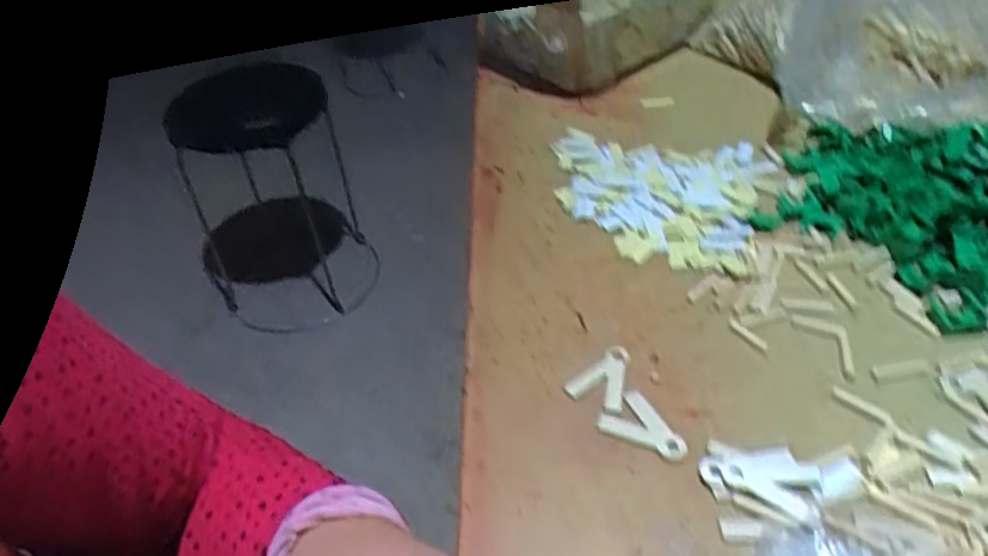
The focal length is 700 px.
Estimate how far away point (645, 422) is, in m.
0.360
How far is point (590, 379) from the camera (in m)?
0.388
